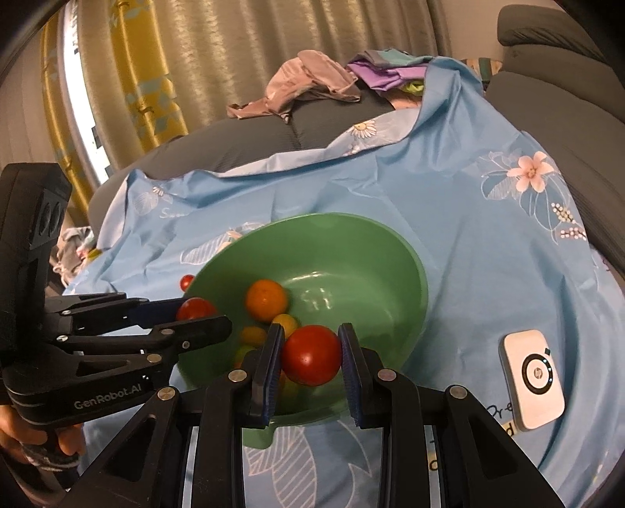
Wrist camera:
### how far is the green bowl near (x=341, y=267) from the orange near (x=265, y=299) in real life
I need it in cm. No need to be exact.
around 9 centimeters

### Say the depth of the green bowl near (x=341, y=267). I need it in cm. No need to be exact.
around 26 centimeters

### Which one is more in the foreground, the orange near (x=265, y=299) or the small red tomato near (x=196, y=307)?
the small red tomato

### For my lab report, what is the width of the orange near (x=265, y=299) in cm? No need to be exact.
around 4 centimeters

